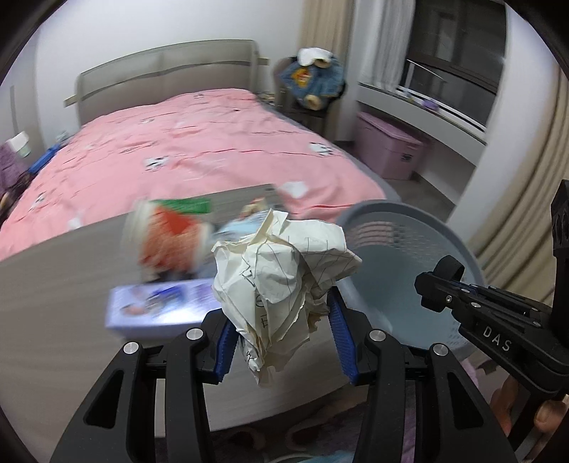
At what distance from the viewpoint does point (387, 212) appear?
329mm

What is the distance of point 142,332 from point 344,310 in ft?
0.568

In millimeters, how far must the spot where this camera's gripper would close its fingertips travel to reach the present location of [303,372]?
88

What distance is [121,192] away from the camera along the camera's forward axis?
41.8 centimetres

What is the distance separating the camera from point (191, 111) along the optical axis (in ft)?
3.562

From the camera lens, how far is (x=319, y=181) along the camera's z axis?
0.546 m

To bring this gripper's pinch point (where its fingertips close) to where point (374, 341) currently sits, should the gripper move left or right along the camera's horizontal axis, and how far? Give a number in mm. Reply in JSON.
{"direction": "right", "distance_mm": 33}

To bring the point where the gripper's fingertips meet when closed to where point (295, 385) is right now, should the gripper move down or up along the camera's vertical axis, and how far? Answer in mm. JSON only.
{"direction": "down", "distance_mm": 87}

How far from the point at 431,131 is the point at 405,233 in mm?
1595

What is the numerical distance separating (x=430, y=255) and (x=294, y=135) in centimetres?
70.9

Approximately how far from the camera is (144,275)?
208 millimetres

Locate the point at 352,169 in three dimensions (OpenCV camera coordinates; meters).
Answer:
(0.216, -0.237, 0.651)

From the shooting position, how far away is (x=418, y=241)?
0.342m

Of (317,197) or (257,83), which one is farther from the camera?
(257,83)

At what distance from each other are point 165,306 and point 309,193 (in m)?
0.418

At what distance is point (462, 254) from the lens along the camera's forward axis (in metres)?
0.274

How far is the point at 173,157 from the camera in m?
0.542

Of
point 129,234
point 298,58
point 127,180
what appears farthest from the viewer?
point 298,58

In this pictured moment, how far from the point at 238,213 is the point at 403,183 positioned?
198.2 cm

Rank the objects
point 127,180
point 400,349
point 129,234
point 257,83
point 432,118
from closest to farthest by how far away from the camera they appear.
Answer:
point 400,349
point 129,234
point 127,180
point 432,118
point 257,83

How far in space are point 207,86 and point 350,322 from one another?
231.2 centimetres

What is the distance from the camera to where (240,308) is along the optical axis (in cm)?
7.9

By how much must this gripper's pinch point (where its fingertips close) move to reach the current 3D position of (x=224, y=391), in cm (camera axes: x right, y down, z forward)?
(-5.1, 9.0, 1.7)

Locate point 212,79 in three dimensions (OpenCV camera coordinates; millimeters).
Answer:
(-710, -1576, 1592)

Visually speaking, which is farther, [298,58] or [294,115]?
[294,115]

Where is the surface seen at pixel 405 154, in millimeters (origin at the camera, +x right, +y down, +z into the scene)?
(1055, -782, 1596)

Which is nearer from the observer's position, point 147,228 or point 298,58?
point 147,228
